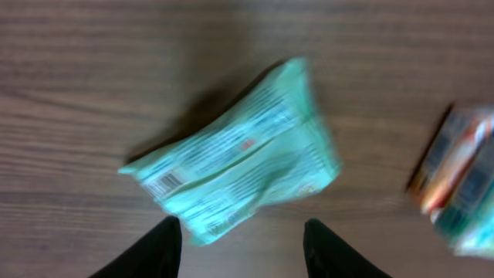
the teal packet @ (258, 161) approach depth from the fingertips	6 cm
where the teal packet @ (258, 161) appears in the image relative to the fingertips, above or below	above
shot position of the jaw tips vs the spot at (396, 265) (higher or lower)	higher
